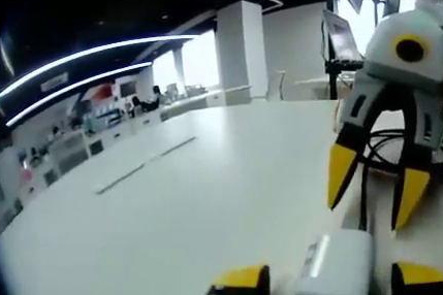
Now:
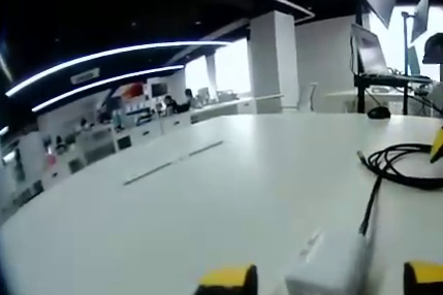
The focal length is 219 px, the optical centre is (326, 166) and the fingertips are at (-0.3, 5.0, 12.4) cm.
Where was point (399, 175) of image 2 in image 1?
[385, 163]
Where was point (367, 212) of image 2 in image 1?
[362, 206]
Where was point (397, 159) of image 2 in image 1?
[380, 145]
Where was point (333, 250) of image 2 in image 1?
[340, 258]
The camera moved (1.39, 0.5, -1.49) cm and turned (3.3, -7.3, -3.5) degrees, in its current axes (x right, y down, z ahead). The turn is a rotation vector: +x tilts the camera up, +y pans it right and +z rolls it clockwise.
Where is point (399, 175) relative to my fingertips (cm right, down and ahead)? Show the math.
Match in image 1: (385, 163)
Lens distortion: small
With the camera's turn undone = (385, 163) rotated by (-3.3, 7.3, 3.5) degrees = (416, 180)
Shift in x = 416 - 399 = 17 px
Pixels from centre = 416 - 326 = 90 px
Depth = (focal length × move right - pixels from centre × move ahead) / shift = (219 × 1.39 - 90 × (-1.49)) / 17 = (304.41 - (-134.1)) / 17 = 438.51 / 17 = 25.8 cm
Right of the camera ≈ 9.0 cm
Down from the camera ≈ 1.2 cm
Offset = (right, down, depth) - fingertips = (9.0, 1.2, 25.8) - (-0.3, 5.0, 12.4) = (9.3, -3.8, 13.4) cm
If I closed now, would that point be between the fingertips? no
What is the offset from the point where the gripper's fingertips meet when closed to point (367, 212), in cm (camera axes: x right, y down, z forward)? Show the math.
Match in image 1: (362, 206)
Lens distortion: small
With the camera's turn undone = (362, 206) rotated by (-3.3, 7.3, 3.5) degrees = (389, 224)
Shift in x = 389 - 367 = 22 px
Pixels from centre = 389 - 326 = 63 px
Depth = (focal length × move right - pixels from centre × move ahead) / shift = (219 × 1.39 - 63 × (-1.49)) / 22 = (304.41 - (-93.87)) / 22 = 398.28 / 22 = 18.1 cm
Right of the camera ≈ 3.5 cm
Down from the camera ≈ 4.0 cm
Offset = (right, down, depth) - fingertips = (3.5, 4.0, 18.1) - (-0.3, 5.0, 12.4) = (3.8, -1.0, 5.7) cm
If I closed now, would that point be between the fingertips? no
